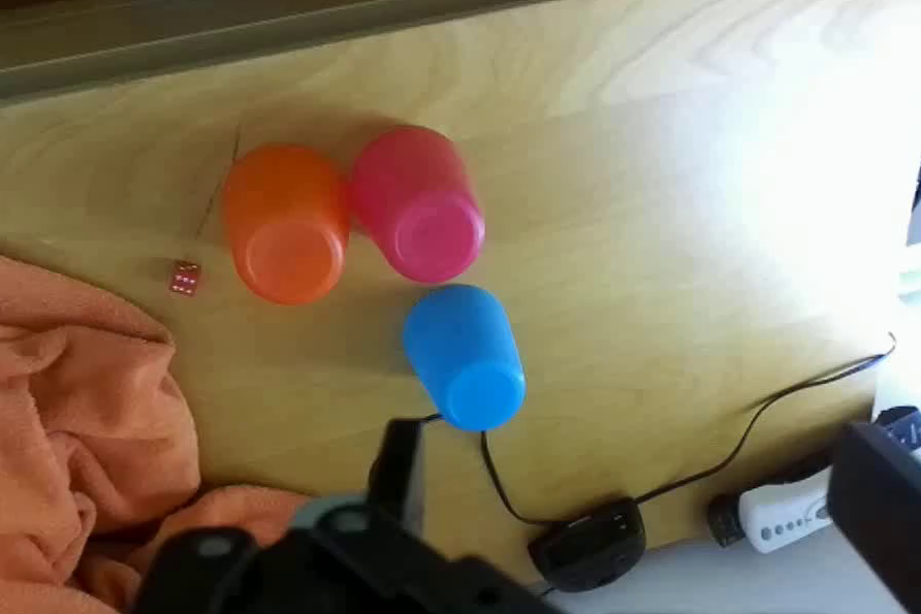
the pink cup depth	39.0 cm
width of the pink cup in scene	6.6 cm
